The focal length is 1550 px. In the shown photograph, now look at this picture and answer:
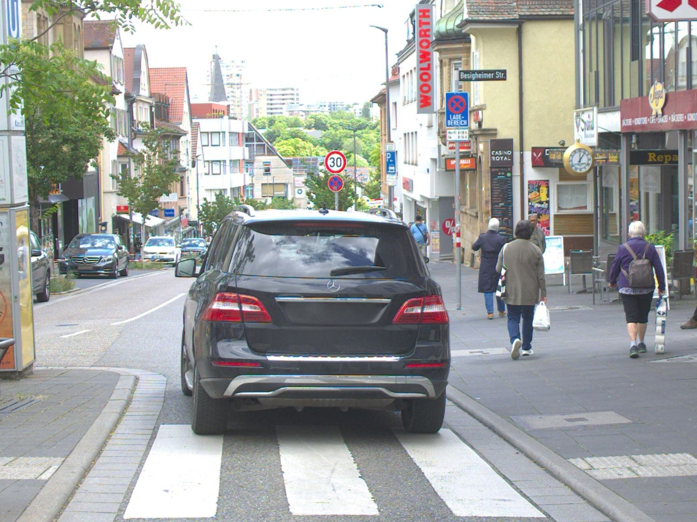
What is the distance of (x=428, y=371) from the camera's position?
35.6ft

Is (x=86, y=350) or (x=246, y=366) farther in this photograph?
(x=86, y=350)

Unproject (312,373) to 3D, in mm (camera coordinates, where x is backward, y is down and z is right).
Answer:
(-10799, 778, -247)

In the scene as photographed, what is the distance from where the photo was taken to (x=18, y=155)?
1592cm

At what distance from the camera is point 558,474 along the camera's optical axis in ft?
33.6

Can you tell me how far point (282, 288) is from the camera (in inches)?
429

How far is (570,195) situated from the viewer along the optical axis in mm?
45817

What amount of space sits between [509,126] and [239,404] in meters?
35.4

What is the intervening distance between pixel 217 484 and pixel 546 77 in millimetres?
36963

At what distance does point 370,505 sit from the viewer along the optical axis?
900 cm

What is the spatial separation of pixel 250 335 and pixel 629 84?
2913 centimetres

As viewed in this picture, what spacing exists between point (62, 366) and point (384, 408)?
7545 millimetres

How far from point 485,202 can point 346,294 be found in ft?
128

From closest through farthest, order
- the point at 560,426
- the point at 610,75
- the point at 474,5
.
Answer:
1. the point at 560,426
2. the point at 610,75
3. the point at 474,5

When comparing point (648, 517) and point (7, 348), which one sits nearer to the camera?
point (648, 517)

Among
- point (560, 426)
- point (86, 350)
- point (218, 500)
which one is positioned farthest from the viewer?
point (86, 350)

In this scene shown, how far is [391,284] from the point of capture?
433 inches

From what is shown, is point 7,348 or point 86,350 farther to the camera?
point 86,350

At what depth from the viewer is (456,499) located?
30.5 feet

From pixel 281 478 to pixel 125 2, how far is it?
3.66 meters

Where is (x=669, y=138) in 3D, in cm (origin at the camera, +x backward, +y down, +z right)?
(-3499, -274, 724)

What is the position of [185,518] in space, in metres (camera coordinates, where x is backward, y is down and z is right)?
(-8.59, 1.41, -0.90)

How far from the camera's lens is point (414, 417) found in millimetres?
11812
